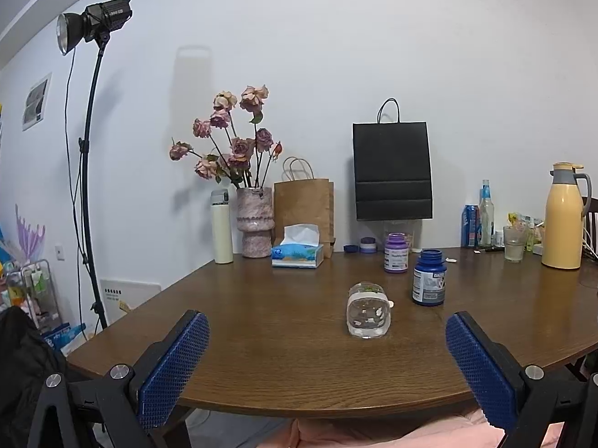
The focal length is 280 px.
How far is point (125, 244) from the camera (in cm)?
103.0
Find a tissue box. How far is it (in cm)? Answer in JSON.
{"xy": [286, 254], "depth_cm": 78.2}
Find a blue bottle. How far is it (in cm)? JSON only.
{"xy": [428, 291], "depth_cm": 47.4}
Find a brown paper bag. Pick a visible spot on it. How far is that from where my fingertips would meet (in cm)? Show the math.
Where the fingertips would meet: pixel (325, 304), depth ≈ 13.1 cm
Brown paper bag: pixel (301, 201), depth ≈ 93.8 cm
Ahead = object depth - fingertip depth = 93.8 - 13.1 = 80.7 cm
Right of the fingertips ≈ -8.1 cm
Down from the fingertips ≈ -13.6 cm
Total distance = sqrt(ahead^2 + right^2 + down^2) = sqrt(80.7^2 + (-8.1)^2 + (-13.6)^2) = 82.2 cm
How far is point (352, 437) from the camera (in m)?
0.31
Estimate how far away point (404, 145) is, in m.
0.85
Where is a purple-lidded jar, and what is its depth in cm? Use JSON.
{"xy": [395, 248], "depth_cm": 70.0}
